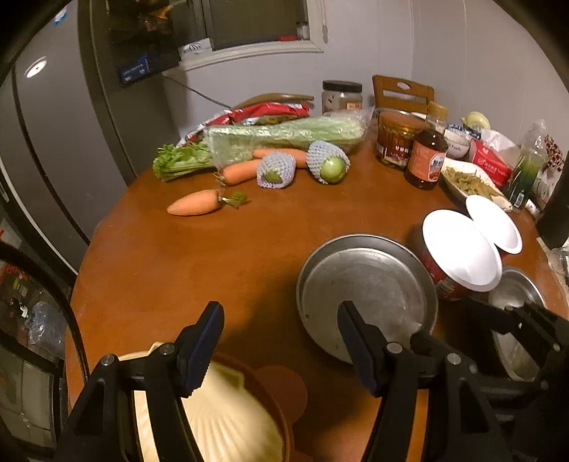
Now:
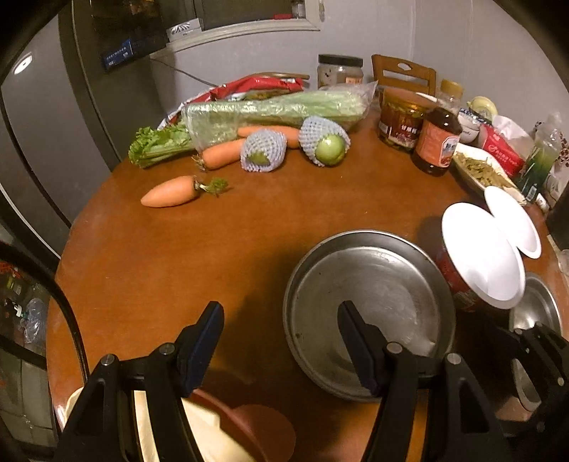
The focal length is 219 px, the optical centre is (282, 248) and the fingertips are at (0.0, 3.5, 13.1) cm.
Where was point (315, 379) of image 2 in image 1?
[323, 347]
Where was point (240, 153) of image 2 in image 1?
[256, 172]
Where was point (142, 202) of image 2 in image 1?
[168, 210]
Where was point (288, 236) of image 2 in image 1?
[298, 241]
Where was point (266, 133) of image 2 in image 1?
[279, 155]
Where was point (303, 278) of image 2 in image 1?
[311, 272]
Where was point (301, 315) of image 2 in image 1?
[309, 301]
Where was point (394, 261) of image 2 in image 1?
[385, 259]
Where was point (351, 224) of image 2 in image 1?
[350, 230]
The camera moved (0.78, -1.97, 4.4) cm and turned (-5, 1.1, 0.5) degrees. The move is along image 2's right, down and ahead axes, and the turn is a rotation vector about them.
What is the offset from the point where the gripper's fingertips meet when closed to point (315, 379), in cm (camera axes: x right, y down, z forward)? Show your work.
Match in image 1: (323, 347)
Lens distortion: too large to triangulate
Estimated depth ≈ 11.9 cm
Right of the camera ≈ 2.1 cm
Down from the camera ≈ 8.3 cm
From the fingertips = (right, down, depth) − fingertips = (2.1, 8.3, 11.9) − (0.0, 3.5, 13.1) = (2.1, 4.8, -1.2) cm
If I closed now, would that point be between the fingertips? no
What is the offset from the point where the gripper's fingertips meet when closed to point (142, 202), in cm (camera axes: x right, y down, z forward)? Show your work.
Match in image 1: (168, 210)
Lens distortion: too large to triangulate
Estimated depth ≈ 24.5 cm
Right of the camera ≈ -18.8 cm
Down from the camera ≈ -6.2 cm
From the fingertips = (right, down, depth) − fingertips = (-18.8, -6.2, 24.5) − (0.0, 3.5, 13.1) = (-18.8, -9.7, 11.4) cm
If I closed now, would that point be between the fingertips? no
